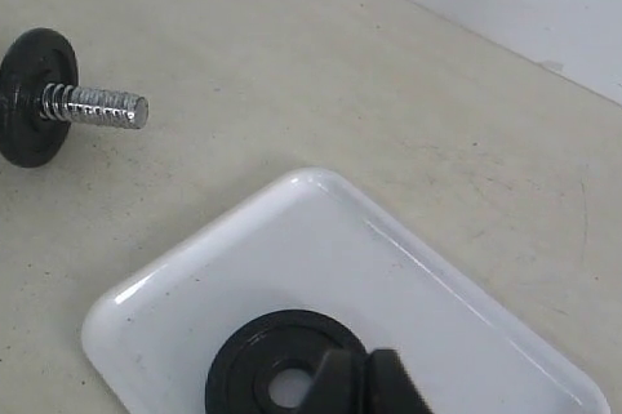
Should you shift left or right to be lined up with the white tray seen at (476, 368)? Right.
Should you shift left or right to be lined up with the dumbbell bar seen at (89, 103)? Left.
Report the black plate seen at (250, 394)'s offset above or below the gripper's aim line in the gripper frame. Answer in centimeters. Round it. Down 14 centimeters.
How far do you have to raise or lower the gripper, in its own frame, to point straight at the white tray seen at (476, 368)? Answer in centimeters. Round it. Down 14 centimeters.
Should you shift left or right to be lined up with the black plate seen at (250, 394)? Left.
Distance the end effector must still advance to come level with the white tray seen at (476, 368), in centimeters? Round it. Around 22 centimeters.
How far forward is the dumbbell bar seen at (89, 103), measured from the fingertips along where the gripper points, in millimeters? Around 320 millimeters.
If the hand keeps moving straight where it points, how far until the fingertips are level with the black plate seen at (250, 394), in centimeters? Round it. Around 19 centimeters.
